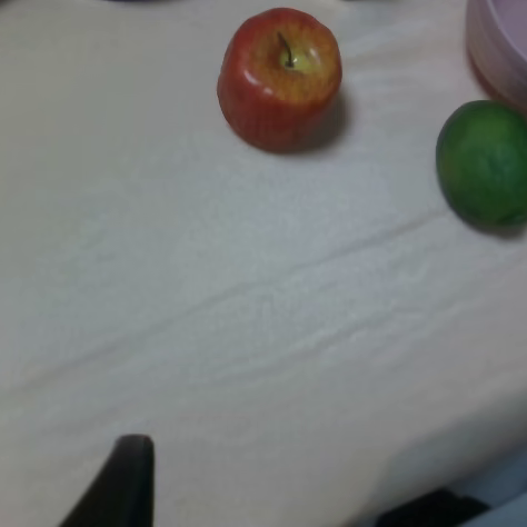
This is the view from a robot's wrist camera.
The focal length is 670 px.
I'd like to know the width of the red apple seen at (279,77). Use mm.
Best guess: 69 millimeters.
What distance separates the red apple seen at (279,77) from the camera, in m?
Depth: 0.38 meters.
